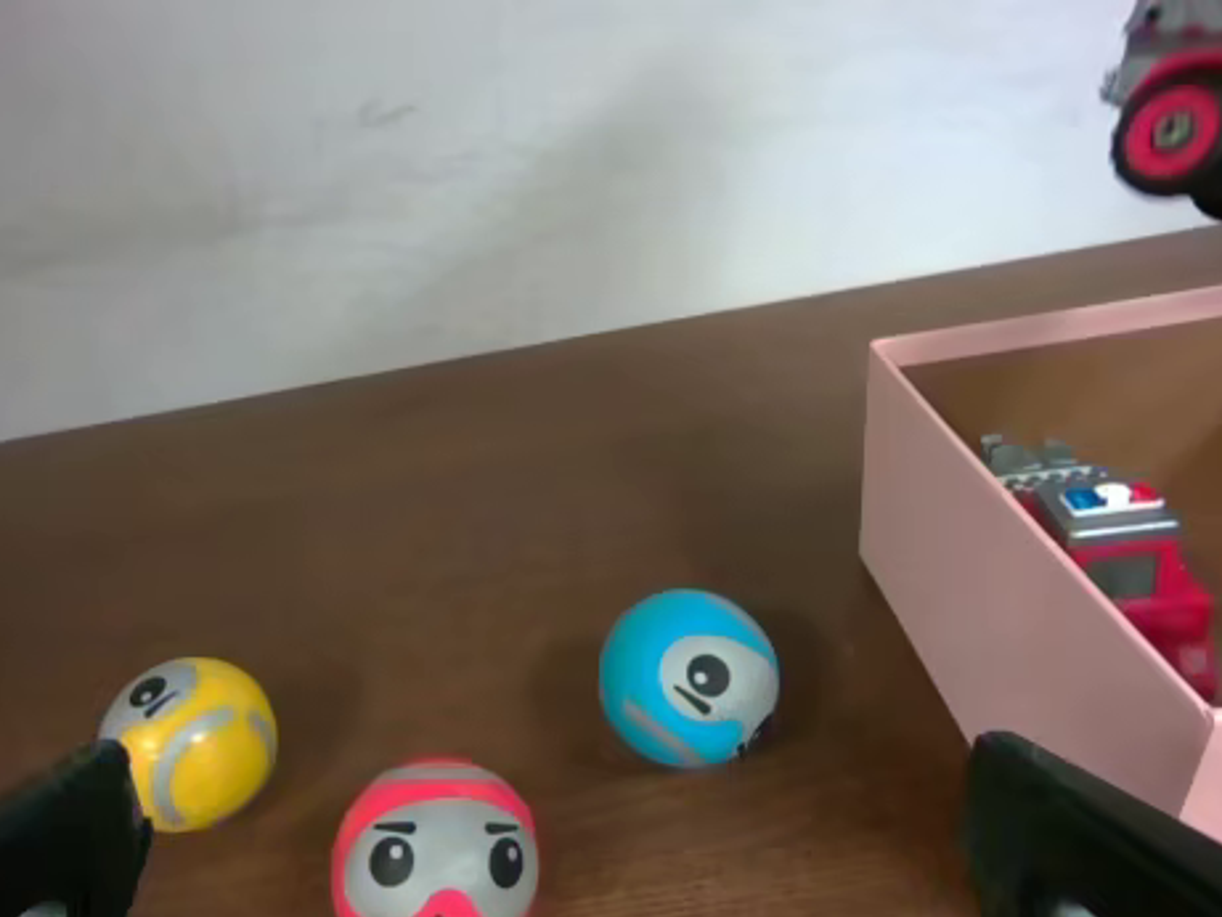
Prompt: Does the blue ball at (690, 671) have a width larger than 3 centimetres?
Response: yes

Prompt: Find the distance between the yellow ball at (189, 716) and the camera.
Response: 27.7 centimetres

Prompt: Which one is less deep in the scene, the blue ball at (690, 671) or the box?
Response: the blue ball

